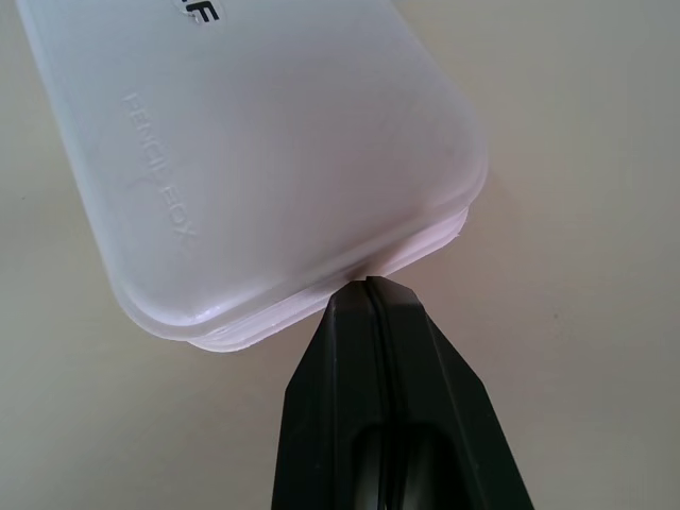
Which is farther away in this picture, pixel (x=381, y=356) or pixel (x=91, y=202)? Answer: pixel (x=91, y=202)
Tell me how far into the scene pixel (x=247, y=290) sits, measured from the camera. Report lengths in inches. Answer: 3.1 in
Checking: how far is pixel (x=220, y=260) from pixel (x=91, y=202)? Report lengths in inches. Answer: 1.3 in
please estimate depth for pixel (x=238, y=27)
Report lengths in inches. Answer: 3.9 in
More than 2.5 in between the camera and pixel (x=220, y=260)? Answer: yes
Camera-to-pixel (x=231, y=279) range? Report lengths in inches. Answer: 3.2 in
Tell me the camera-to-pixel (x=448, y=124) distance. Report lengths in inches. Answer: 3.6 in
